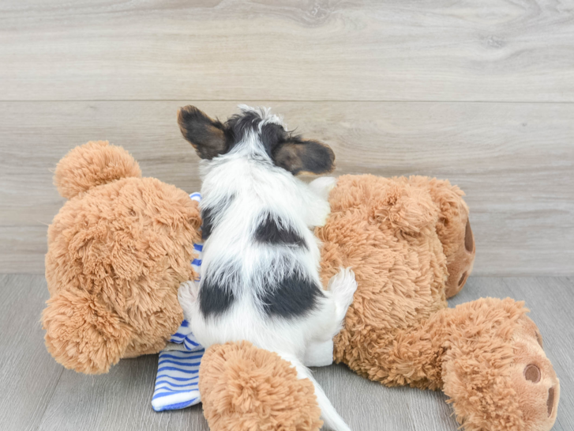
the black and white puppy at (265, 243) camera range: 57 cm
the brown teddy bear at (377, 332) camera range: 63 cm
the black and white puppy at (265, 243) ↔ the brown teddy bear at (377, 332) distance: 14 cm
